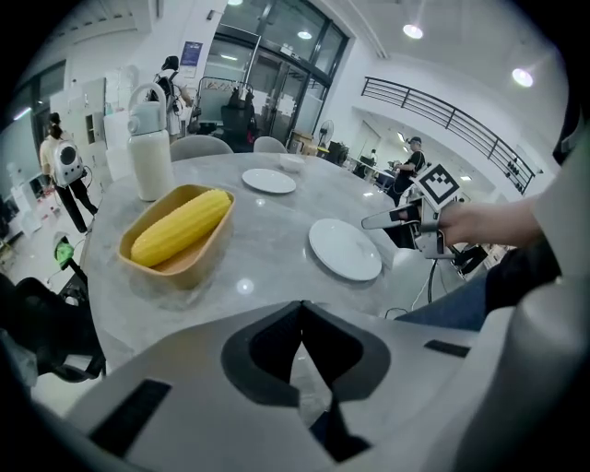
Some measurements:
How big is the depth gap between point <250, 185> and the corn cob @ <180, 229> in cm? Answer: 20.4
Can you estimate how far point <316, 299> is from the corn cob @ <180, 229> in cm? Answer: 19.6
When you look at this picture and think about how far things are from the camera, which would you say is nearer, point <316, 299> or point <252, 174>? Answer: point <316, 299>
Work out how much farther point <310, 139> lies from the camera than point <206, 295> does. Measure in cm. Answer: 328.4
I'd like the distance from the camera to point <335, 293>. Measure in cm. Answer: 19.0
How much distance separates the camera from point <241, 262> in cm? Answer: 18.3
